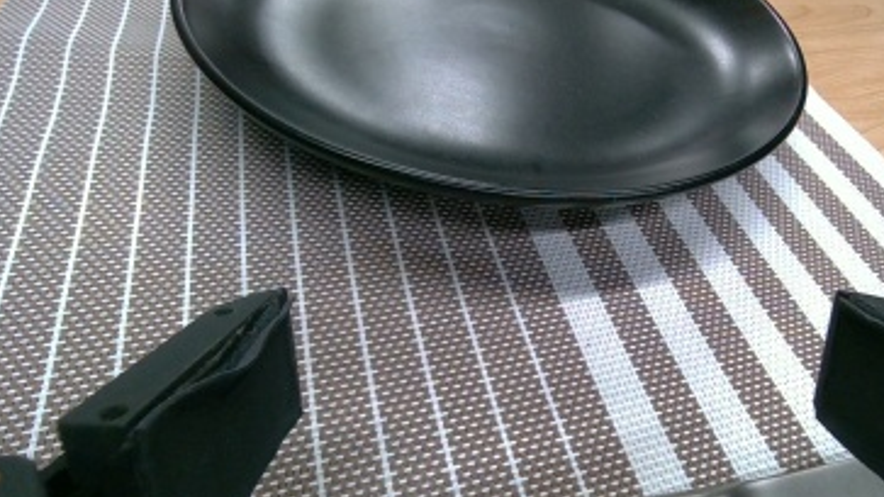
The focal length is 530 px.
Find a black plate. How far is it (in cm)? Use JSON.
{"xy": [524, 93], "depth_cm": 18.8}
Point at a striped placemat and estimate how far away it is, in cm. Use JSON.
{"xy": [556, 356], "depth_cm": 12.9}
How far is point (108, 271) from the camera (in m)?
0.127
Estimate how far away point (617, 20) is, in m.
0.226
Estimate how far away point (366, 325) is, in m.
0.127
